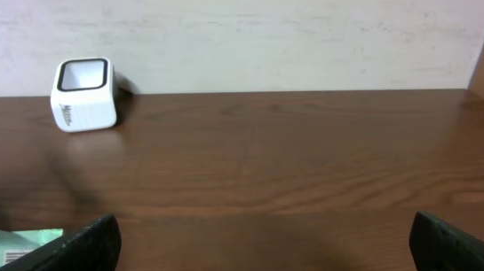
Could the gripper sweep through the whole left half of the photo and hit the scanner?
yes
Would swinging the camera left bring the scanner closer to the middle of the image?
yes
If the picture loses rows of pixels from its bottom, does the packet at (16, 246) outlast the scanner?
no
